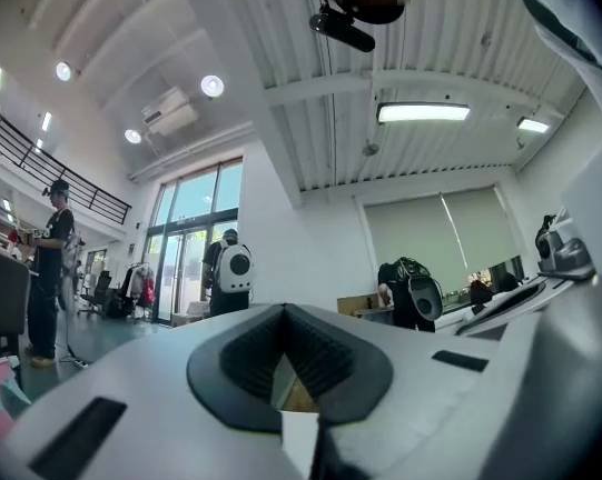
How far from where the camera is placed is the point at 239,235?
311.9 cm

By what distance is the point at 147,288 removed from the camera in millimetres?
3025

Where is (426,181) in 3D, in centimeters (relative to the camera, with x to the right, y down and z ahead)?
(247.6, -107.6, 280.5)

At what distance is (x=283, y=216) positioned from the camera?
10.101 ft

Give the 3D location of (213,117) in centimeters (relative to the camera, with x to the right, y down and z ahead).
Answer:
(-249.3, -357.0, 372.2)

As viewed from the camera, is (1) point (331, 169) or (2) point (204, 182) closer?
(1) point (331, 169)

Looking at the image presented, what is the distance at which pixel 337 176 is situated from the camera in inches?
106.08

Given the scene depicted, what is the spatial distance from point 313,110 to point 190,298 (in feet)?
13.718

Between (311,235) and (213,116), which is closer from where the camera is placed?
(311,235)

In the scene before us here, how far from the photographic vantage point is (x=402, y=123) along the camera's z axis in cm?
173.7

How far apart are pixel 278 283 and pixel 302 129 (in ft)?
7.550

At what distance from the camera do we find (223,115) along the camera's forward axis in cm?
373.6

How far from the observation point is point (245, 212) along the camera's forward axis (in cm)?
324.0

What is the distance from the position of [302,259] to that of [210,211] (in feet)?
8.832

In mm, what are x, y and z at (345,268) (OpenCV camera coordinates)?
(707, 453, 2652)

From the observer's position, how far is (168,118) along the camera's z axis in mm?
3020

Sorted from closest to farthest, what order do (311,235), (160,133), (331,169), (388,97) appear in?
1. (388,97)
2. (331,169)
3. (311,235)
4. (160,133)

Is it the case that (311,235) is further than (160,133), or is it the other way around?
(160,133)

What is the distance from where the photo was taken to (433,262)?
8.498 feet

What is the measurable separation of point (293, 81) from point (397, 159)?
2.029 metres

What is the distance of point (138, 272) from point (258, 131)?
14.482 feet

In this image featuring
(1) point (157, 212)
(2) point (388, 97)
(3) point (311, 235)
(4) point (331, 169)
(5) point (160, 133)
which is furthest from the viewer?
(1) point (157, 212)

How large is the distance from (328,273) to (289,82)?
2550mm
